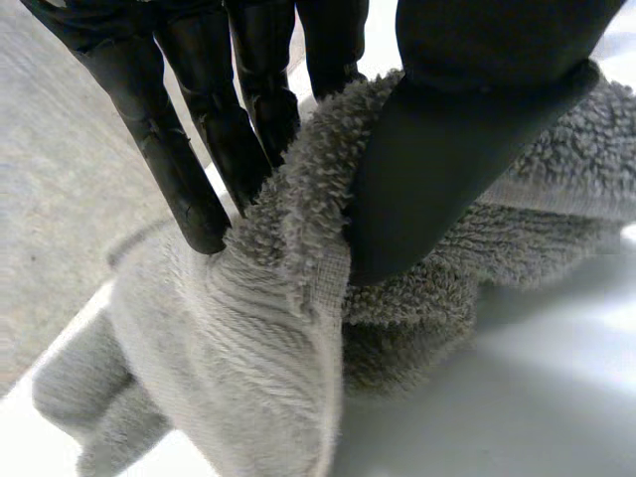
In this photo, does the surface at (3,364) lie less than 20 centimetres from the point the shot was taken from? (Y/N) -> N
Depth reading at the surface at (65,106) (cm)? Leave out the unit. -> 56.8
what is distance of the surface at (117,129) to the camera
(Unit: cm) Leave out the unit. -> 61.0
The surface at (82,276) — depth (cm)? Leave out the unit. -> 59.8
Compute the depth of the surface at (94,217) in camera coordinates. (Unit: cm) Leave out the unit. -> 60.2
The surface at (72,127) — depth (cm)? Leave out the unit. -> 57.5
how far away is the surface at (117,129) from the surface at (82,276)
(Unit: cm) Leave out the unit. -> 23.6
What's the distance from my viewpoint to the surface at (24,315) (cm)? Leave out the unit. -> 55.9
